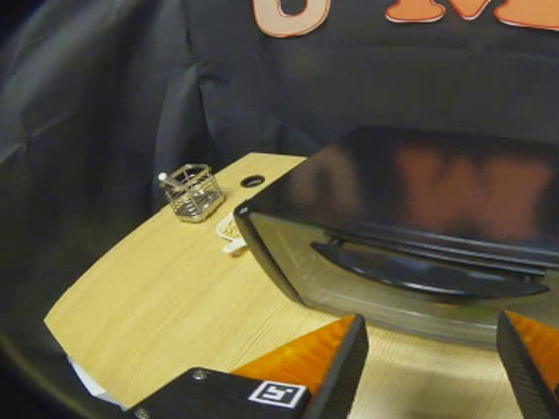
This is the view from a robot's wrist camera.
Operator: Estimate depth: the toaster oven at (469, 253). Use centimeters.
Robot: It's about 18.5 centimeters away.
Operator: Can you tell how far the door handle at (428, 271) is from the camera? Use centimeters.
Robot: About 20.3 centimeters.
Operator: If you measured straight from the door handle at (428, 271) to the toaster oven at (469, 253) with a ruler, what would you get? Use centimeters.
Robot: Around 3.2 centimeters.
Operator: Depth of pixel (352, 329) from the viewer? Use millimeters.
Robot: The depth is 133 millimeters.
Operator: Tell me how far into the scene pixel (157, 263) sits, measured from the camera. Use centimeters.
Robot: I'd say 69.2 centimeters.
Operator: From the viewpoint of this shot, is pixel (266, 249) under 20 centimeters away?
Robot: No
